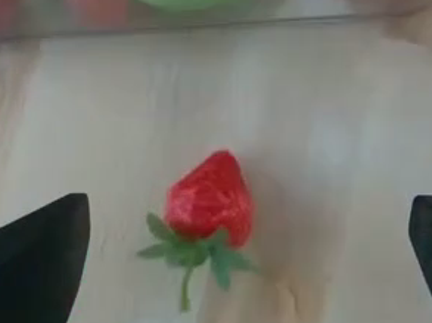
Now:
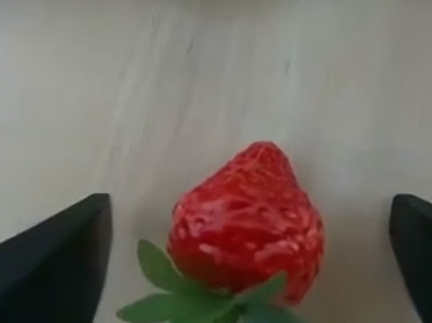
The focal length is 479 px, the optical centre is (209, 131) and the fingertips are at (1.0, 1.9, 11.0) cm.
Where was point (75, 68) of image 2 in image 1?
[103, 104]
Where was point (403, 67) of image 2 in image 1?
[313, 96]
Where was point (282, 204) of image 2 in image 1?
[227, 190]
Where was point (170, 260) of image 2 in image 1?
[165, 223]
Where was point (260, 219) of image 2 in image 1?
[214, 199]
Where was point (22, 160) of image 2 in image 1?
[71, 164]
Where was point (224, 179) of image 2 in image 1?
[195, 176]
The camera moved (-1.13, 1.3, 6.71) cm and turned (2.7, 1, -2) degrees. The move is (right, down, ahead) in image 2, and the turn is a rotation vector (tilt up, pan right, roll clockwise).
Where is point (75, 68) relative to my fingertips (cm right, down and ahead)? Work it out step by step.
Same point in image 1: (103, 104)
Lens distortion: small
Corrected for the turn = (103, 104) rotated by (-2.7, -1, 2) degrees = (95, 123)
Disparity in y = 123 - 68 = 55 px
Pixels from centre = 123 - 131 = -8 px
Depth = (focal length * move down - pixels from centre * move ahead) / disparity = (479 * 1.3 - (-8) * 6.71) / 55 = (622.7 - (-53.68)) / 55 = 676.38 / 55 = 12.3 cm
Right of the camera = (x - centre x) * depth / focal length = (75 - 209) * 12.3 / 479 = -3.4 cm
Down from the camera = (y - centre y) * depth / focal length = (68 - 131) * 12.3 / 479 = -1.6 cm
Offset = (right, down, depth) - fingertips = (-3.4, -1.6, 12.3) - (1.0, 1.9, 11.0) = (-4.4, -3.5, 1.3) cm
Would closing now pinch that exact spot? no
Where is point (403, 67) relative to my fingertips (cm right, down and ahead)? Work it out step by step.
Same point in image 1: (313, 96)
Lens distortion: small
Corrected for the turn = (313, 96) rotated by (-2.7, -1, 2) degrees = (305, 122)
Disparity in x = 305 - 403 = -98 px
Pixels from centre = 305 - 209 = 96 px
Depth = (focal length * move right - pixels from centre * move ahead) / disparity = (479 * (-1.13) - 96 * 6.71) / (-98) = (-541.27 - 644.16) / (-98) = -1185.43 / (-98) = 12.1 cm
Right of the camera = (x - centre x) * depth / focal length = (403 - 209) * 12.1 / 479 = 4.9 cm
Down from the camera = (y - centre y) * depth / focal length = (67 - 131) * 12.1 / 479 = -1.6 cm
Offset = (right, down, depth) - fingertips = (4.9, -1.6, 12.1) - (1.0, 1.9, 11.0) = (3.9, -3.5, 1.1) cm
Would closing now pinch that exact spot? no
